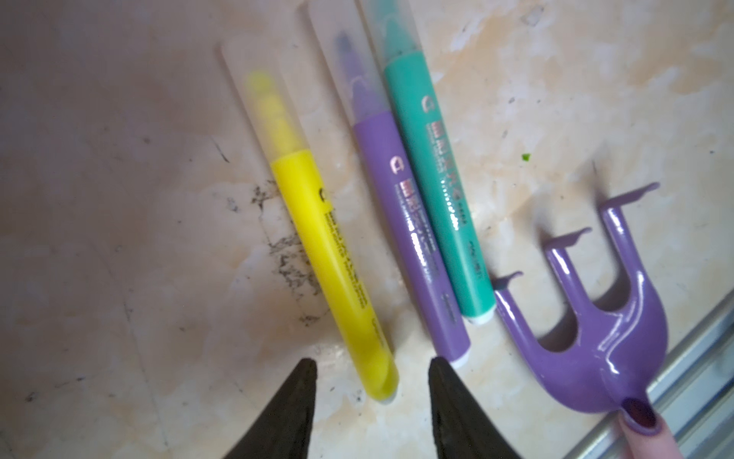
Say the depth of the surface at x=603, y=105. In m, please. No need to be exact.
0.11m.
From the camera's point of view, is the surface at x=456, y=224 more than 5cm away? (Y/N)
Y.
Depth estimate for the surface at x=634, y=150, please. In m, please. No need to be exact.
0.12m.
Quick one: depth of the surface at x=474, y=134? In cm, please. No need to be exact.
10cm.
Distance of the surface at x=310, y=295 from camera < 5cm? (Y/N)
N.
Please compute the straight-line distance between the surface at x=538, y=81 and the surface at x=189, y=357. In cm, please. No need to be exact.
17cm.
